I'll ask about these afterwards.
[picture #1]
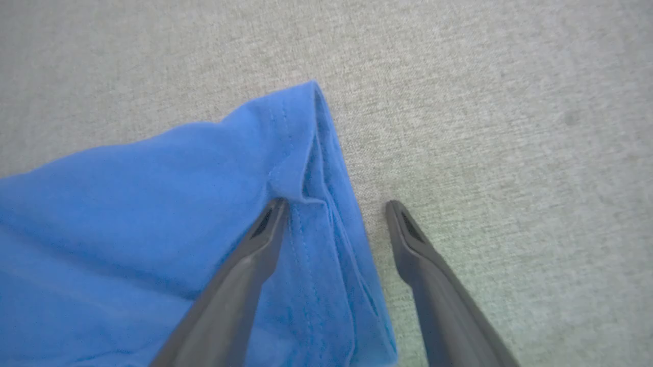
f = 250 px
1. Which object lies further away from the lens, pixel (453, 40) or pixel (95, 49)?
Pixel (95, 49).
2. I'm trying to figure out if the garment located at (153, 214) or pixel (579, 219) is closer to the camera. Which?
Pixel (579, 219).
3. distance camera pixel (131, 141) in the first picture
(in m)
0.119 m.
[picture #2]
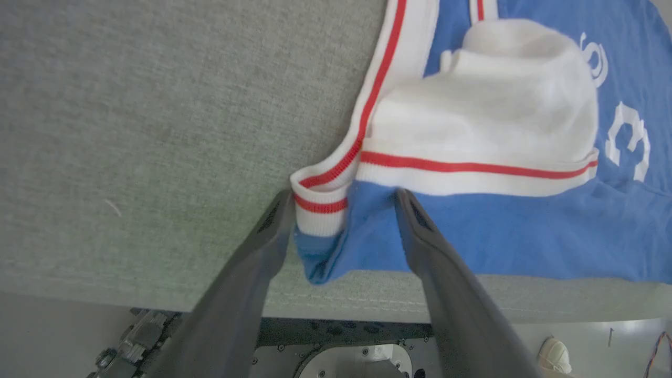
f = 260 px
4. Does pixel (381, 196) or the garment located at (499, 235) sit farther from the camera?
The garment located at (499, 235).
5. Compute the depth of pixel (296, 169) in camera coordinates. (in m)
0.105 m.
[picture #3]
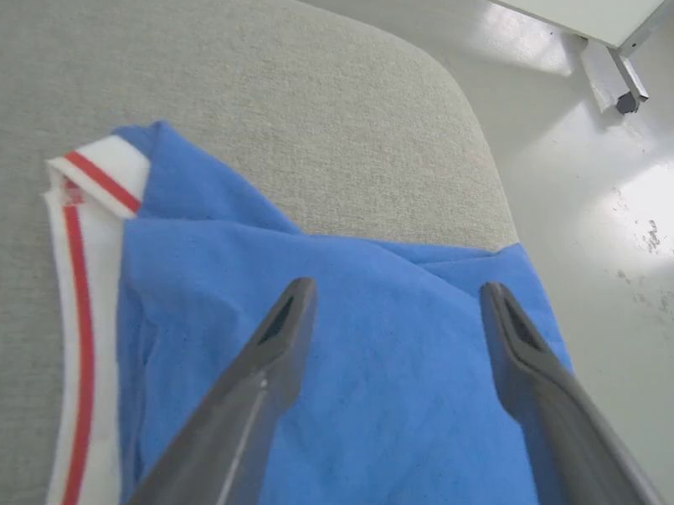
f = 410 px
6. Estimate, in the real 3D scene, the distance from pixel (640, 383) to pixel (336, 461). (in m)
0.843 m.
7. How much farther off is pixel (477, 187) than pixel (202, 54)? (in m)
0.044 m.
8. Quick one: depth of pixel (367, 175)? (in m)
0.240 m.
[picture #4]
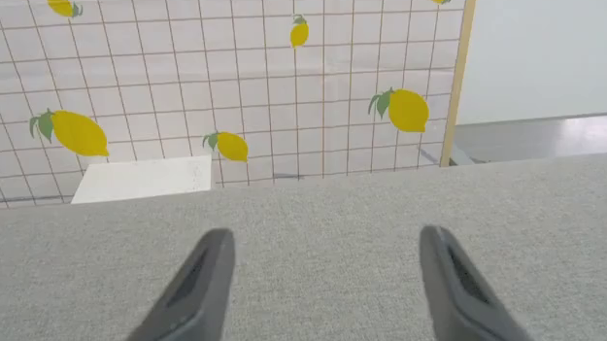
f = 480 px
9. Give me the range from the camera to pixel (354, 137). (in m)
0.907 m.
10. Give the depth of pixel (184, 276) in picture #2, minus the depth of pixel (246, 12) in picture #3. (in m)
-0.165 m.
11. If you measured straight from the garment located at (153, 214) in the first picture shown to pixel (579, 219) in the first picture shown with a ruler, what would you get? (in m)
0.174 m.
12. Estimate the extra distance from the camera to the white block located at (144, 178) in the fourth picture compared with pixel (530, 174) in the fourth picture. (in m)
0.431 m.
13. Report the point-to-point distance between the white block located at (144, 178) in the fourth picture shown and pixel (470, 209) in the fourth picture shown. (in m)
0.623 m.
